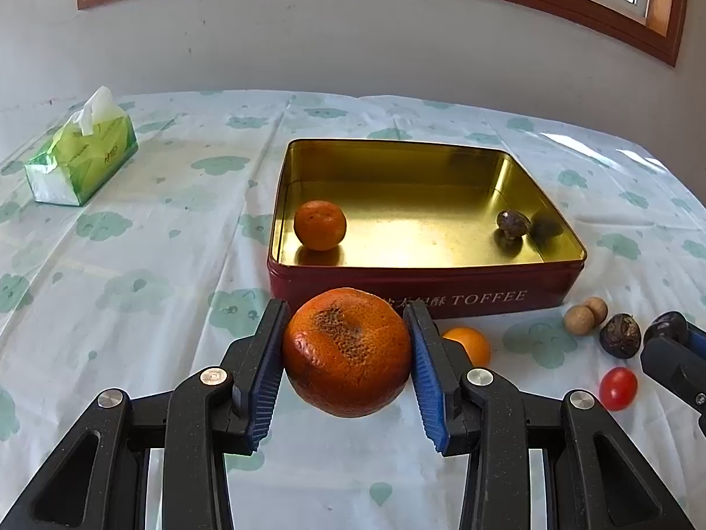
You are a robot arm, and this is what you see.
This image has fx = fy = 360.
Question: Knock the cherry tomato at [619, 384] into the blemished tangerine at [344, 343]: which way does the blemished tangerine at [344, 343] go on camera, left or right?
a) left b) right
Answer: a

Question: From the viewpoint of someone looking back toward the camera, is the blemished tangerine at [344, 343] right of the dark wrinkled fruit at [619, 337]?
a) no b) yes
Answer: b

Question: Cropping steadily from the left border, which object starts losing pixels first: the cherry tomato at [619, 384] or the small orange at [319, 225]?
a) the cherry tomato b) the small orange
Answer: b

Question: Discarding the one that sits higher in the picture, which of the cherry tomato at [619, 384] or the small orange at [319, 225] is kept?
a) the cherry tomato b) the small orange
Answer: a

